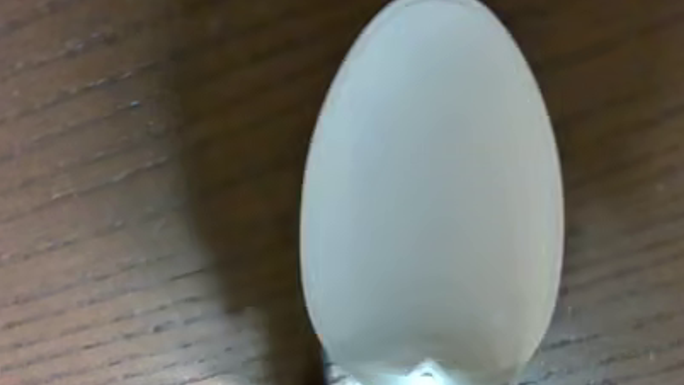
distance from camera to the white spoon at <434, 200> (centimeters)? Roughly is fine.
7 centimeters
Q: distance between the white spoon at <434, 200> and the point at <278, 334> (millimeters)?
35 millimeters
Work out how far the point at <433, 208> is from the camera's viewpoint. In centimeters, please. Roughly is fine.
7 centimeters
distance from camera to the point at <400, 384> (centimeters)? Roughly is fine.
8 centimeters
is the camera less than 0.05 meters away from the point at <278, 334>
No
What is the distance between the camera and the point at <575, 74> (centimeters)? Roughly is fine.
7 centimeters
